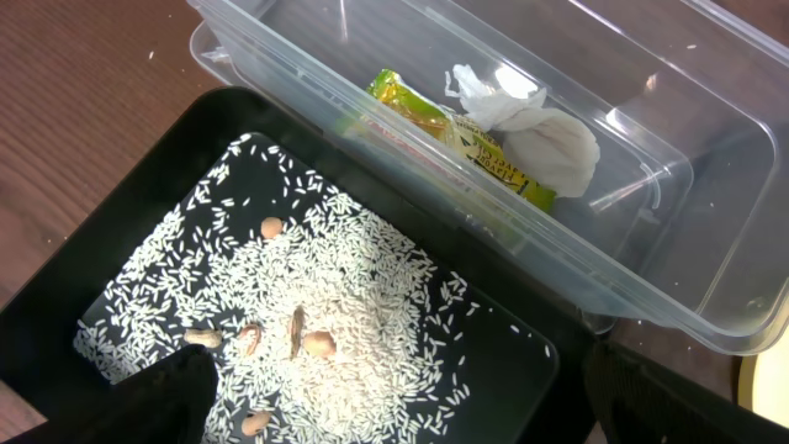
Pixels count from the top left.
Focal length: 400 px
in-plane offset from the tool axis to the black tray at pixel (51, 375) = Left 18 cm, down 9 cm.
the black tray at pixel (51, 375) approach-axis distance ahead of gripper = 8 cm.
